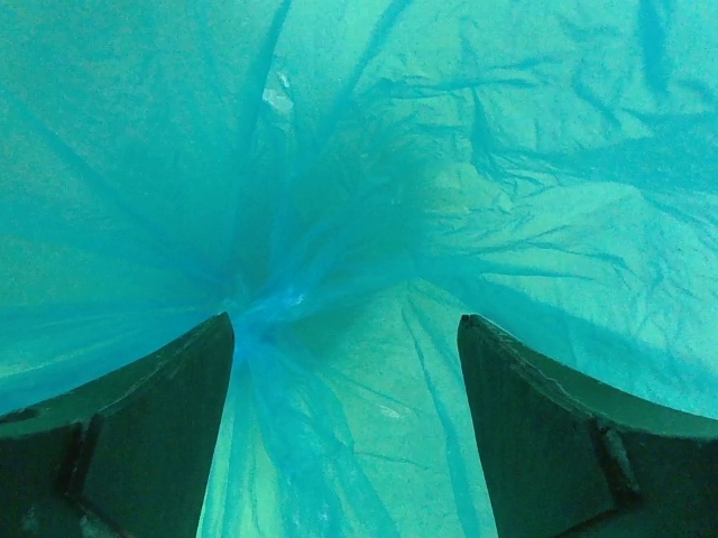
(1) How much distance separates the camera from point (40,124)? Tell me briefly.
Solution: I'd estimate 15.8 cm.
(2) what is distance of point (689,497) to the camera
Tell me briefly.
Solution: Estimated at 5.3 cm.
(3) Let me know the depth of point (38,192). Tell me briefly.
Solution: It's roughly 16.2 cm from the lens.
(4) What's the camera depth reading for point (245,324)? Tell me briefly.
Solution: Roughly 17.2 cm.
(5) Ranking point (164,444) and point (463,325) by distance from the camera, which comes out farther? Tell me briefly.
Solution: Farther: point (463,325)
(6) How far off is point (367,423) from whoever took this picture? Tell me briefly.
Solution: Around 17.7 cm.
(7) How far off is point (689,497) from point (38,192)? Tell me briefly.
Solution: Looks like 18.8 cm.
